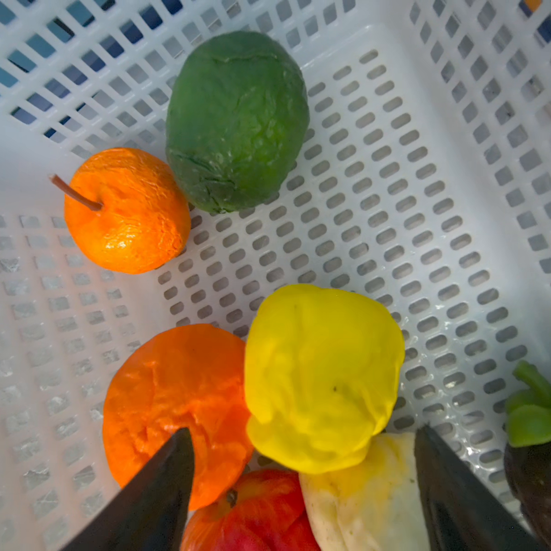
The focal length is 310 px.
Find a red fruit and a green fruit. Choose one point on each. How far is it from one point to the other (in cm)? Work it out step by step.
Red fruit: at (257, 519), depth ≈ 12.8 cm
Green fruit: at (238, 117), depth ≈ 12.2 cm
Offset in the image plane ≈ 15.3 cm
Depth offset = 12.8 − 12.2 = 0.6 cm
Distance = √(offset in the image plane² + depth offset²) = √(15.3² + 0.6²) = 15.3 cm
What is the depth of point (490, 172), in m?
0.144
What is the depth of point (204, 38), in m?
0.142
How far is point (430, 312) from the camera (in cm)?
15.9
